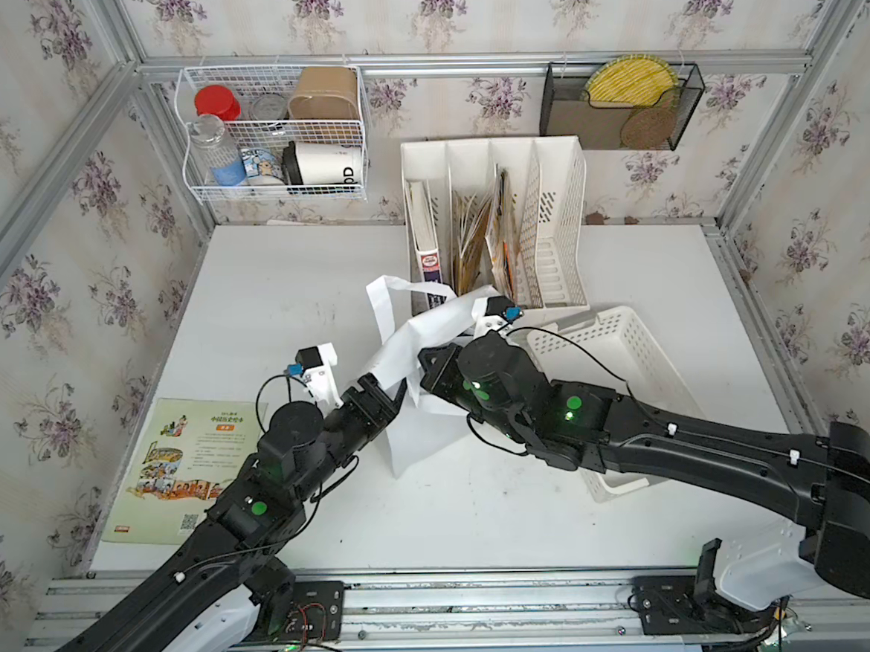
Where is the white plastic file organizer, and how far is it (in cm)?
(508, 212), 90.2 cm
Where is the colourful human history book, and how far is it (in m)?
(502, 218), 0.923 m
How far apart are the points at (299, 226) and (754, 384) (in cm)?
98.2
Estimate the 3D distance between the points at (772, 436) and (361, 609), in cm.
59.6
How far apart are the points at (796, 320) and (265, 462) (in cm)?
100.3
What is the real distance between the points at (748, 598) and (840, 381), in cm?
51.5
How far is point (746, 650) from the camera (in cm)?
72.0
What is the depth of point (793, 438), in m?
0.457
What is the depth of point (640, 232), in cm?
125.1
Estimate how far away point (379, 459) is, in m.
0.864
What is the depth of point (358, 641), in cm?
72.6
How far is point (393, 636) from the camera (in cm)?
73.9
